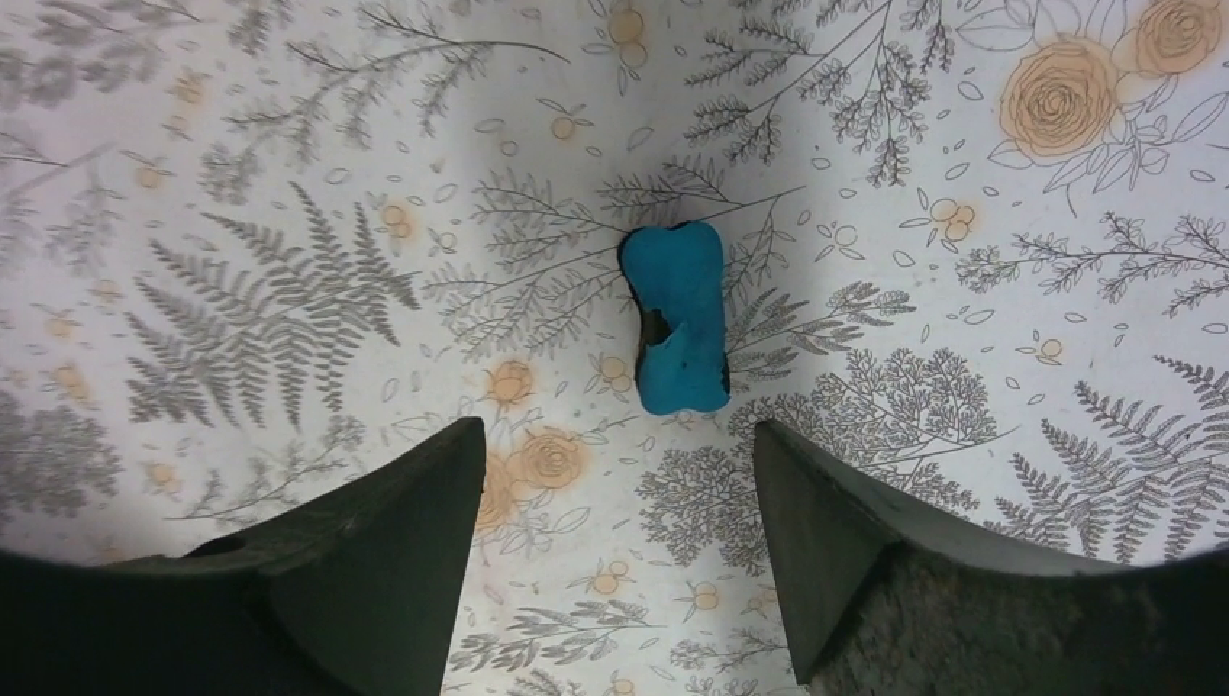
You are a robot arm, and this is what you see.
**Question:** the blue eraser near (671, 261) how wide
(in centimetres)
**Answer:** 3.1 cm

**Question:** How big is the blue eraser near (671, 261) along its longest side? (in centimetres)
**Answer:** 6.9 cm

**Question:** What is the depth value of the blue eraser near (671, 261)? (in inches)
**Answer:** 8.9 in

